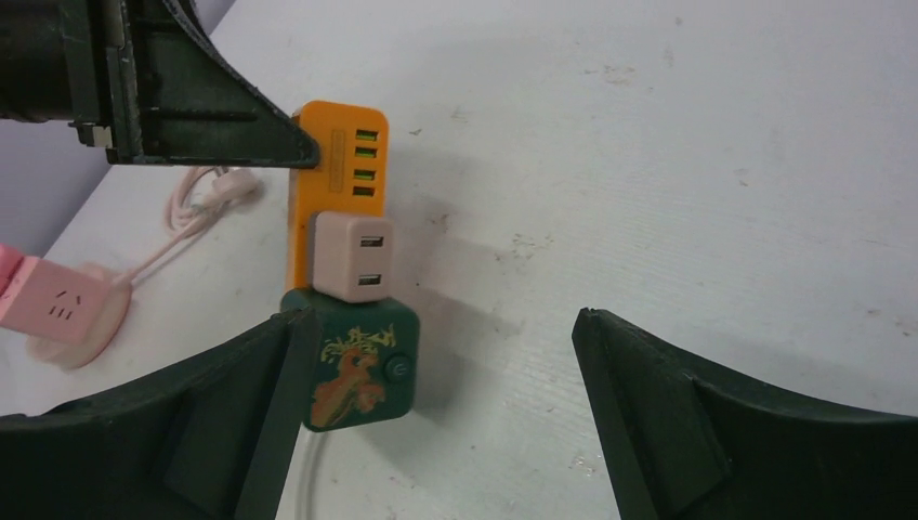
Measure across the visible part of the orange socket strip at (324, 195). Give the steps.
Real size ≈ 5.1 cm
Edges: (290, 194), (384, 199)
Apparent size = √((384 − 290)² + (199 − 194)²) = 94 px
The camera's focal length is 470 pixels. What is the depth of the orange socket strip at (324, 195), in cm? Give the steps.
Depth = focal length × real size ÷ apparent size = 470 × 5.1 ÷ 94 = 25.5 cm
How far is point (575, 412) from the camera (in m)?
0.241
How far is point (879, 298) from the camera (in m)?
0.208
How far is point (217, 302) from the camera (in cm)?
39.7
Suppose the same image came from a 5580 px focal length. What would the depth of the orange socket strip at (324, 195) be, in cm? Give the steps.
Depth = focal length × real size ÷ apparent size = 5580 × 5.1 ÷ 94 = 302.7 cm
